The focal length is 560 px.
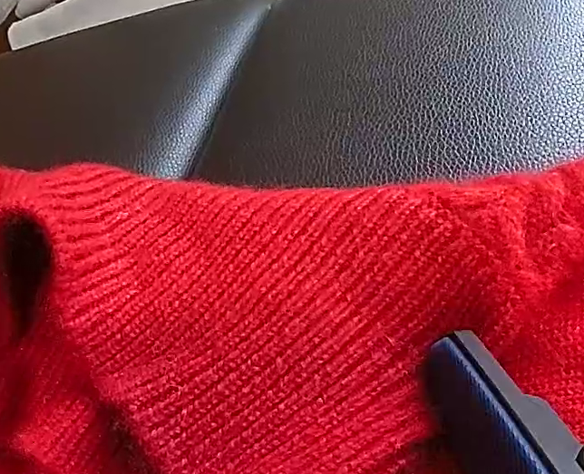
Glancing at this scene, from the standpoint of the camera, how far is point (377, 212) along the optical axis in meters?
0.13

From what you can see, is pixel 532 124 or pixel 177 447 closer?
pixel 177 447

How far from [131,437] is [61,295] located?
3.5 cm

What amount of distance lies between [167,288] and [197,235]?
0.02 metres

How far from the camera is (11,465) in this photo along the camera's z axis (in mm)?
111

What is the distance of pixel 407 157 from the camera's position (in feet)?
0.61

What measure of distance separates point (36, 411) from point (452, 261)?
0.10 m

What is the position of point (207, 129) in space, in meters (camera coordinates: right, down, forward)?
(-0.036, -0.047, 0.237)

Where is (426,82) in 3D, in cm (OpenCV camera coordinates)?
(5.4, -5.8, 20.7)

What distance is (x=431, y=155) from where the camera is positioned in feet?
0.60

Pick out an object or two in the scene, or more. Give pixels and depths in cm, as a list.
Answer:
- red knit sweater [377,355]: 11.4 cm

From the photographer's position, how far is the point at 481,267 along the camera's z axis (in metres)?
0.12

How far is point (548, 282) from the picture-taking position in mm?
115

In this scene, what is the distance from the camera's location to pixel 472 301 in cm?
11.6

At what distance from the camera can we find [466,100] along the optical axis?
19.4 cm

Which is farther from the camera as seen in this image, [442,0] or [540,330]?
[442,0]

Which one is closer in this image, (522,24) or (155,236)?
(155,236)

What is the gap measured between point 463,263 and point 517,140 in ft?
0.26
